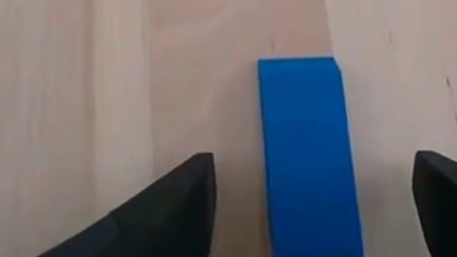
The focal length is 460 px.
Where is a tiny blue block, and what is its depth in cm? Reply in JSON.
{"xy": [307, 159], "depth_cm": 11.3}
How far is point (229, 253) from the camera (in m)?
0.117
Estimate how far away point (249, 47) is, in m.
0.131
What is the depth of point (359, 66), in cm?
13.4
